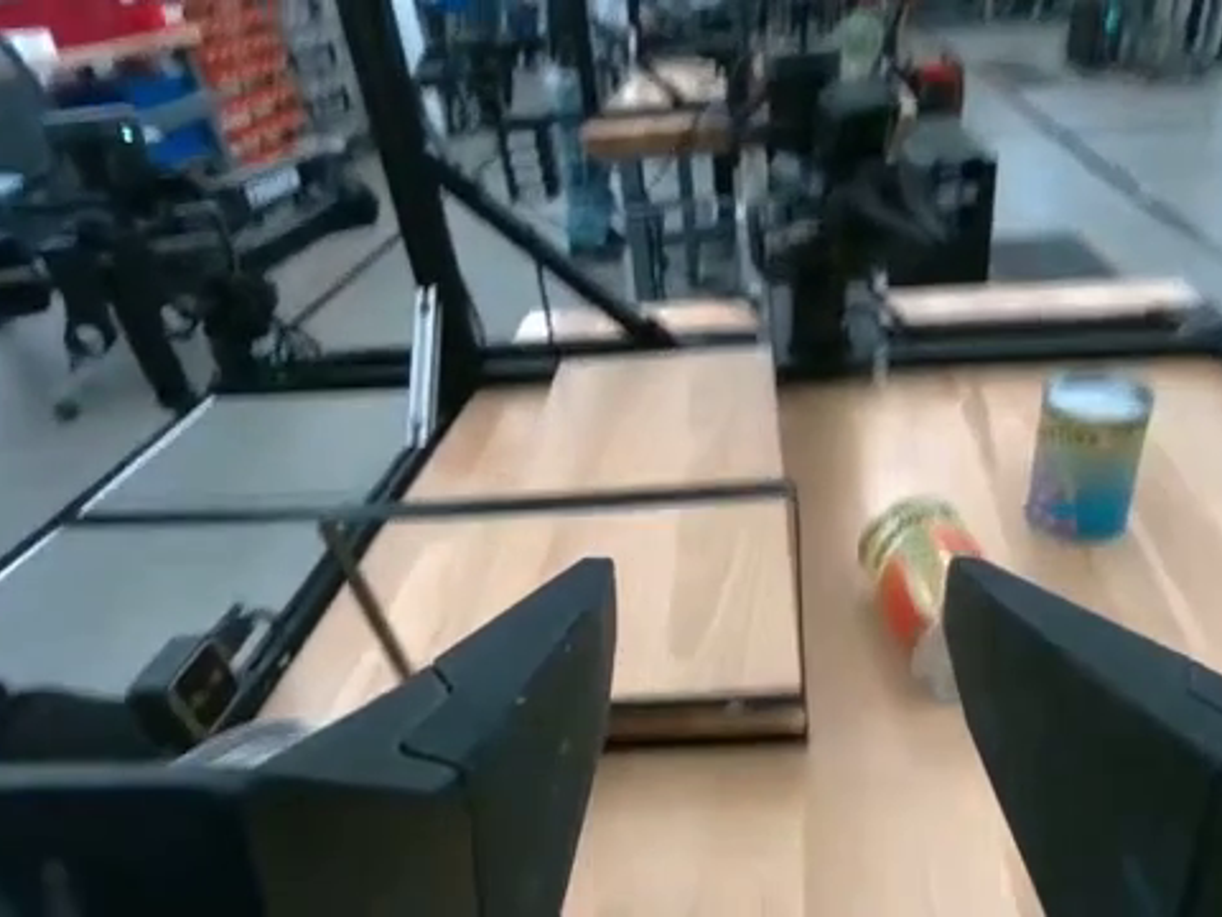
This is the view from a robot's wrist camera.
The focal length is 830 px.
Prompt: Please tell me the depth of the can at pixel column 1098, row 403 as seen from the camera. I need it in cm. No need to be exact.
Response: 52 cm

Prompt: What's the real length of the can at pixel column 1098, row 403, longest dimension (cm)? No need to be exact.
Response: 11 cm

